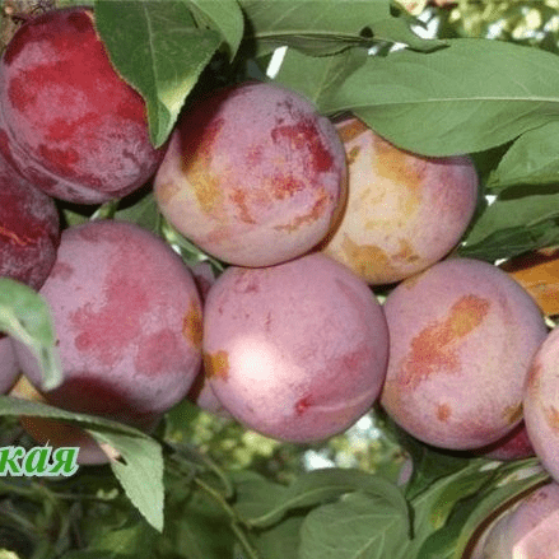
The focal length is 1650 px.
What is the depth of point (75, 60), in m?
0.311
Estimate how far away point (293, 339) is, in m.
0.339
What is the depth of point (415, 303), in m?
0.353
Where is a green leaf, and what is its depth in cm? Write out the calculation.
Position in the image: (315, 494)
Opposite edges: (237, 508), (394, 484)
Size in the image = √((394 − 237)² + (508 − 484)²) = 159 px
True size ≈ 4.0 cm
Depth = focal length × true size / size in the image = 1650 × 4.0 / 159 = 41.5 cm
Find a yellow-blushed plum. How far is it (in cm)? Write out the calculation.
Position in the image: (460, 353)
Opposite edges: (447, 447), (473, 259)
Size in the image = √((473 − 447)² + (447 − 259)²) = 190 px
True size ≈ 4.0 cm
Depth = focal length × true size / size in the image = 1650 × 4.0 / 190 = 34.7 cm
